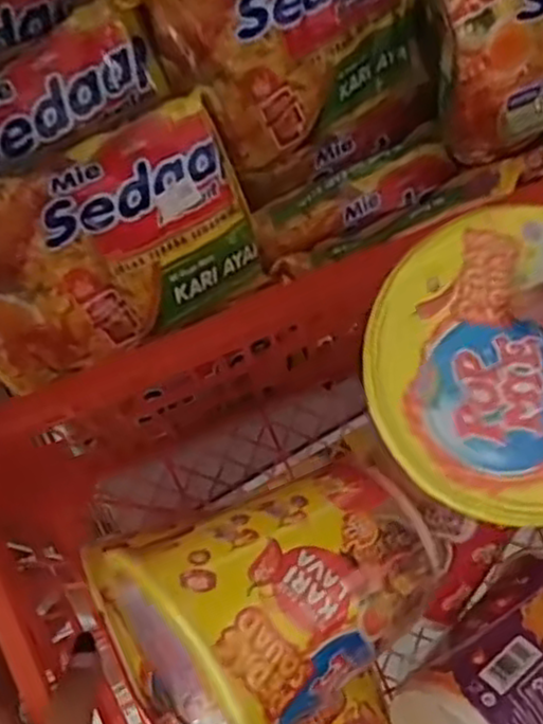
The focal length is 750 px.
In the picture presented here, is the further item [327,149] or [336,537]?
[327,149]

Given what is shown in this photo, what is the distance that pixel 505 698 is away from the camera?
0.309 m

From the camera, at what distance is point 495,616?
1.145 feet

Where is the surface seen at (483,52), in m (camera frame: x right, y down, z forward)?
(0.101, -0.141, 0.377)

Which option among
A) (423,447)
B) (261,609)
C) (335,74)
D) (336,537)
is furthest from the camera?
(335,74)

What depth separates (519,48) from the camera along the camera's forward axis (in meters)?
0.382

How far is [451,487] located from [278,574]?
0.077m

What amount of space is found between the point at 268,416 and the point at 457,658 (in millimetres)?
186

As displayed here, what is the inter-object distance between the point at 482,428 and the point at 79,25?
0.254 metres

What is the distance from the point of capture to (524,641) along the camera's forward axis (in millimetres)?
329

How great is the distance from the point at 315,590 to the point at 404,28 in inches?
11.83

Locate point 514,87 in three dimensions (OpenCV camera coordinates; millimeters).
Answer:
(123, -133, 396)

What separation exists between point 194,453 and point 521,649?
22.2 cm

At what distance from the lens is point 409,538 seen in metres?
0.298

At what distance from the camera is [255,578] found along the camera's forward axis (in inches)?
10.50

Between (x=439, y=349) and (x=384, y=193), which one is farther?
(x=384, y=193)

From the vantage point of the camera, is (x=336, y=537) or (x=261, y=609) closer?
(x=261, y=609)

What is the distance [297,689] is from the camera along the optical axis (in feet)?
0.846

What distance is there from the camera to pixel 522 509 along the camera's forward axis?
0.746ft

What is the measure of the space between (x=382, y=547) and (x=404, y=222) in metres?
0.192

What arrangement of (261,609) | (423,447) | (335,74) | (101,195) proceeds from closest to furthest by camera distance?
(423,447) → (261,609) → (101,195) → (335,74)

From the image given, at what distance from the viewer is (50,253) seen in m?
0.365

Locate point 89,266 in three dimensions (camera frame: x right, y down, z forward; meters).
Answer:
(-0.082, -0.041, 0.374)
